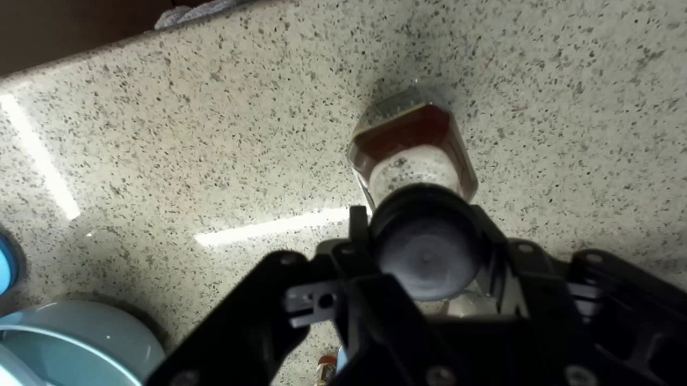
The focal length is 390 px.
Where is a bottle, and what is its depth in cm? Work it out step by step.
Pixel: (406, 148)
Endpoints: (355, 174), (460, 136)
Size in pixels = √((460 − 355)² + (174 − 136)²) = 112 px
True size ≈ 6.0 cm
Depth = focal length × true size ÷ size in pixels = 390 × 6.0 ÷ 112 = 20.9 cm
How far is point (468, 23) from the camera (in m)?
0.299
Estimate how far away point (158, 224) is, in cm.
39.5
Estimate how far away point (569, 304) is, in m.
0.093
